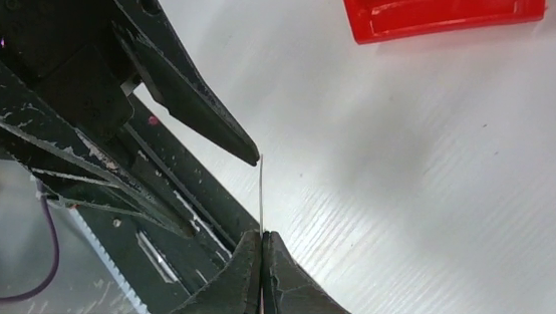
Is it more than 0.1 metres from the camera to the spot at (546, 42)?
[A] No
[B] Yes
[B]

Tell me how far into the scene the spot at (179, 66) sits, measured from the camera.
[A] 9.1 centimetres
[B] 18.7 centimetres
[B]

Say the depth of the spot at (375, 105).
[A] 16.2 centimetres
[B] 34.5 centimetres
[B]

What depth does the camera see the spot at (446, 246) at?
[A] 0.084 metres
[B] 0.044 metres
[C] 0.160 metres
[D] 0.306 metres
[D]

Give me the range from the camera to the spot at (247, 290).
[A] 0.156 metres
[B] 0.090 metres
[B]

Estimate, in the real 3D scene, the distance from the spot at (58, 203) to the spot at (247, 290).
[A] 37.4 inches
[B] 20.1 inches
[B]

